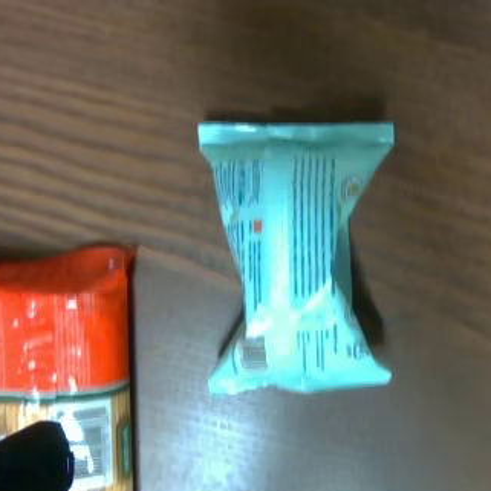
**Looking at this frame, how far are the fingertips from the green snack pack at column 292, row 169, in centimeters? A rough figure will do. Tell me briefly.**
15 cm.

